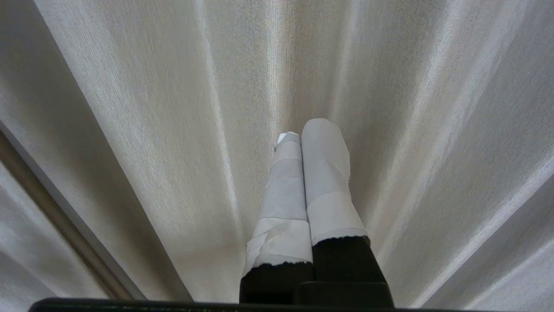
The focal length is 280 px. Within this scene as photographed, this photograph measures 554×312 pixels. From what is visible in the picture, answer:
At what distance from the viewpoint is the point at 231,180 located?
22.2 centimetres

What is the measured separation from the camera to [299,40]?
19.6 cm

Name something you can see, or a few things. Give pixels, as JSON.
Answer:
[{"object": "narrow brown strip", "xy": [56, 221]}, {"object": "curtains", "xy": [151, 130]}]

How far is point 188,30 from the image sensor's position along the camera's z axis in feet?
0.662
